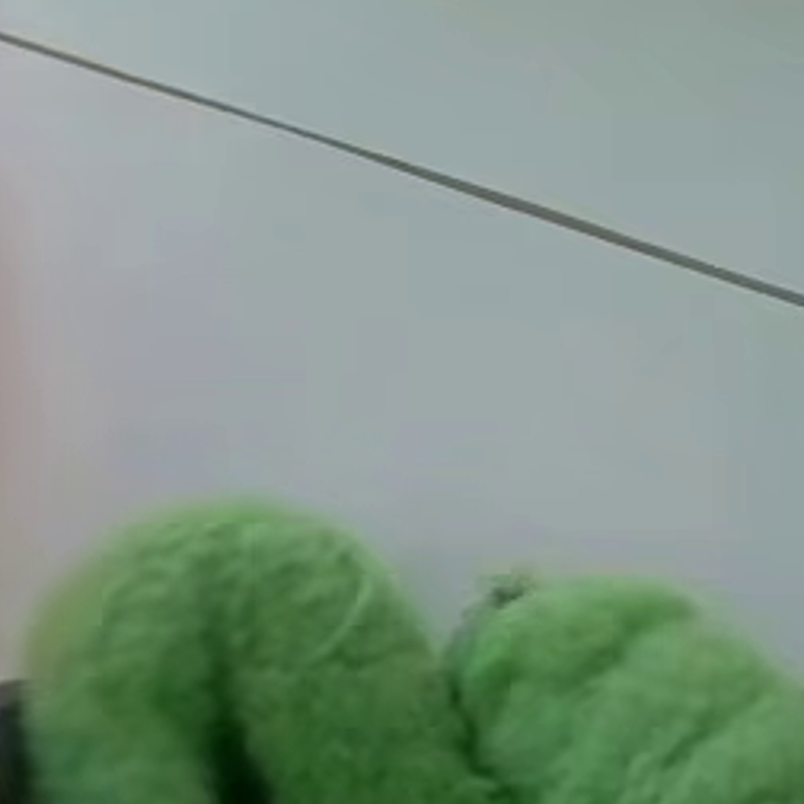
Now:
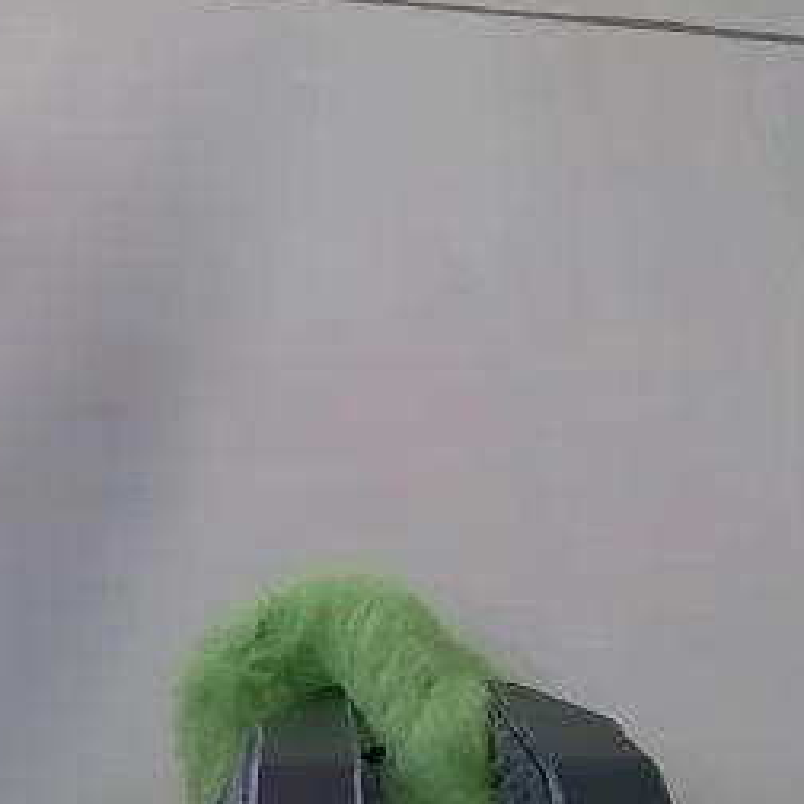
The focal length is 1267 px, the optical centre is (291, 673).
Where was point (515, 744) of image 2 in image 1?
on the gripper
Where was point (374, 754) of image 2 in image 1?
on the gripper
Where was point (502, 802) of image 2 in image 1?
on the gripper
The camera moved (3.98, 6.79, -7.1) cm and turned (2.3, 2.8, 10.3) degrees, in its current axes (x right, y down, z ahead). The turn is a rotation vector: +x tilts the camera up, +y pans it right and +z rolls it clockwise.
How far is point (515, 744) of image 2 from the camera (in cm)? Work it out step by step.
In image 1: it moves with the camera, so can't triangulate
Estimated depth: about 8.3 cm
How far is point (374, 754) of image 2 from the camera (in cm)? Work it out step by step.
In image 1: it moves with the camera, so can't triangulate
Estimated depth: about 8.8 cm
